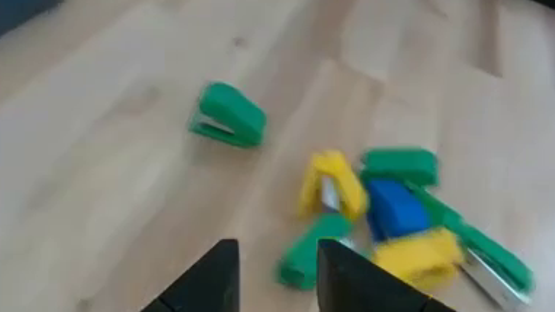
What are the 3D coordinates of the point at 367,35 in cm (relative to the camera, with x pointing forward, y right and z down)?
(38.3, 7.0, -9.4)

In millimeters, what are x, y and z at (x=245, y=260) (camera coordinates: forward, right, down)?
(202, -14, 45)

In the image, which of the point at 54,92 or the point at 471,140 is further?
the point at 471,140

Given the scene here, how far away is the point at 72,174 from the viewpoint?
20.6 centimetres

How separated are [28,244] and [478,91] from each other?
0.325 m

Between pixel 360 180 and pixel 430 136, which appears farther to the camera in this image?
pixel 430 136

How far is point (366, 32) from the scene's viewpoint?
385 mm

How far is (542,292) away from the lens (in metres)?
0.241

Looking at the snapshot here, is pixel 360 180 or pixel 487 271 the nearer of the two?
pixel 487 271

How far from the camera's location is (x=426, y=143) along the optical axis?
0.991ft

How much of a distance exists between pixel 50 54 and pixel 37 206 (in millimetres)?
108

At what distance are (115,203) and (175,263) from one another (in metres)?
0.039

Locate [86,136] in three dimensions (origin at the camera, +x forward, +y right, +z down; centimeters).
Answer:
(22.4, -9.3, -1.0)

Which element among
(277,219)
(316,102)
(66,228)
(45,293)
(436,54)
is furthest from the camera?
(436,54)

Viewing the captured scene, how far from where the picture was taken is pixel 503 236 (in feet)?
0.859

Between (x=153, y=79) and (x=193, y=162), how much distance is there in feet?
0.219

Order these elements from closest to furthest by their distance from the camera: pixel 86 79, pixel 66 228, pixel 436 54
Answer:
pixel 66 228
pixel 86 79
pixel 436 54

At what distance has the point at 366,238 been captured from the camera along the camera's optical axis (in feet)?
0.760

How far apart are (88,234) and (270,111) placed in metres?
0.131

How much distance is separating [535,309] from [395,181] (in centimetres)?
8.8

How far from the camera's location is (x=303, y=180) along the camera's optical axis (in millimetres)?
247

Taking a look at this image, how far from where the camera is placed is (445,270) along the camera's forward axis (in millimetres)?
211

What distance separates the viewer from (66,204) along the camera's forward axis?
0.194 m
